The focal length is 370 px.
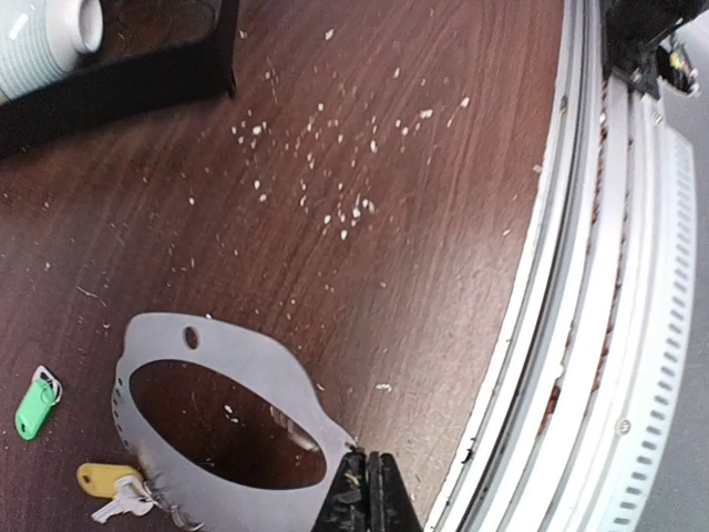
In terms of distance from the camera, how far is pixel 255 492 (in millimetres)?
172

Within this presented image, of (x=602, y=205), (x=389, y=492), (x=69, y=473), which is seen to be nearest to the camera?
(x=389, y=492)

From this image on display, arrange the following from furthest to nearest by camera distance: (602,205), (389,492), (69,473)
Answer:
(602,205) > (69,473) > (389,492)

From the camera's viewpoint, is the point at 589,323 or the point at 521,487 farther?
the point at 589,323

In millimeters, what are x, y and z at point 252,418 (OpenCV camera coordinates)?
(-60, 75, 182)

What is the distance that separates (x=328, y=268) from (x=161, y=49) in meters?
0.153

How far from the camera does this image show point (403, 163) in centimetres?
22.2

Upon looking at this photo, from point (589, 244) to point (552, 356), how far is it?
8.5 cm

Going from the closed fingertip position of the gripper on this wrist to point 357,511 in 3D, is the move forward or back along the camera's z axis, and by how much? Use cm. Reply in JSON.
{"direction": "back", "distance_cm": 2.8}

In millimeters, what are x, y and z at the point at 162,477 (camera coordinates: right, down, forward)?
(-114, 113, 168)

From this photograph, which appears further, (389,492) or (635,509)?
(635,509)

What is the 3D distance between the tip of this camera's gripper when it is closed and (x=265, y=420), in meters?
0.106

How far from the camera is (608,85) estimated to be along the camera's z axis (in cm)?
26.3

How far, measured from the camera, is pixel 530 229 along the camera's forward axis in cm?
21.9

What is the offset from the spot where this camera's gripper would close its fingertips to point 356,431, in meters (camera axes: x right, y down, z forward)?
(-0.006, 0.029, 0.091)

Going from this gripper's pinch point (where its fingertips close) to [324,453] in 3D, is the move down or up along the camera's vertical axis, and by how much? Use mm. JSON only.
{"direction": "down", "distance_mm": 41}

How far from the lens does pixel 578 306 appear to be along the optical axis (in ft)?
0.701

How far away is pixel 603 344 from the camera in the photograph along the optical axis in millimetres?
210

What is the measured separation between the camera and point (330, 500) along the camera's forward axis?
6.8cm

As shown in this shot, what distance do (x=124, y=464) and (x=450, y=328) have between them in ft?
0.679

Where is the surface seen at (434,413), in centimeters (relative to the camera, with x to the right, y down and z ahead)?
(3.8, 7.4, 19.0)

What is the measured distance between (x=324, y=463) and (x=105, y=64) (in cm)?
24.6

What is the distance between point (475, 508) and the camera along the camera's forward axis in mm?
179

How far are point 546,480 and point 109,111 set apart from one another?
35.2 cm

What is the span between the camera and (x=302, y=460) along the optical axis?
179mm

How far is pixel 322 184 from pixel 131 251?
12.5cm
